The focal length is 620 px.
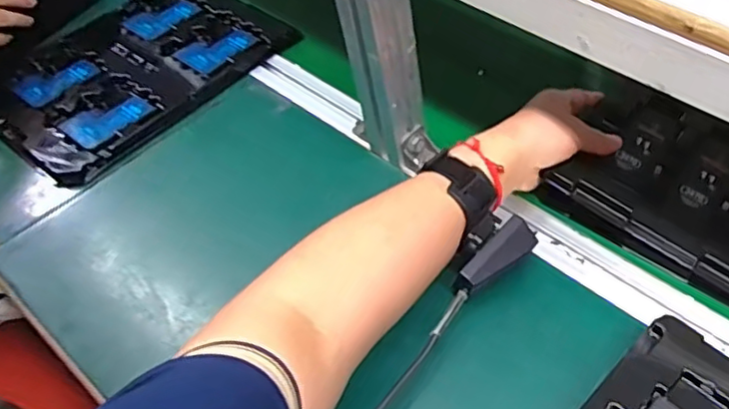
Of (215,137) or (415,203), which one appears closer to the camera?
(415,203)

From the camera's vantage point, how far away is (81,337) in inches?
20.18

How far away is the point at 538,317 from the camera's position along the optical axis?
465 millimetres

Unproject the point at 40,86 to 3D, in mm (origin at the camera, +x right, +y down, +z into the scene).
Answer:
(-339, -126, 734)

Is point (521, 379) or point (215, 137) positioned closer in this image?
point (521, 379)

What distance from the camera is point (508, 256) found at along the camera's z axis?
0.462m

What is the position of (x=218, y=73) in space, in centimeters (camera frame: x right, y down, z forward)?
(-15.0, -13.9, 69.8)

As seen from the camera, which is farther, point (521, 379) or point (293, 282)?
point (521, 379)

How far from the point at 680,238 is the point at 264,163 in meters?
0.382

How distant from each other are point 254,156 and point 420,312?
0.254m

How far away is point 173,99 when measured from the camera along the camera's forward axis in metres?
0.680

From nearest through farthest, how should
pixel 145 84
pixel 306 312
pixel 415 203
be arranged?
pixel 306 312
pixel 415 203
pixel 145 84

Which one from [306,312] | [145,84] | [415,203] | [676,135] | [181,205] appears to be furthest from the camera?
[145,84]

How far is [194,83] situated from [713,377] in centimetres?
56.4

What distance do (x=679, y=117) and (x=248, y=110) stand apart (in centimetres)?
42.5

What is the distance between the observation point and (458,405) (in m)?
0.463

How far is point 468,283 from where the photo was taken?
17.79 inches

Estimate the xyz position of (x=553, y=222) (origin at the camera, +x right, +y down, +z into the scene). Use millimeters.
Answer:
(166, 16, 525)

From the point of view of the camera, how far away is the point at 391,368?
0.448 m

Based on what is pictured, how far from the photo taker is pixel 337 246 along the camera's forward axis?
1.339ft

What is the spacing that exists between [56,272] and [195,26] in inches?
13.03

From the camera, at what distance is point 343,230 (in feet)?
1.362

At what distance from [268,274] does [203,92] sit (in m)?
0.351
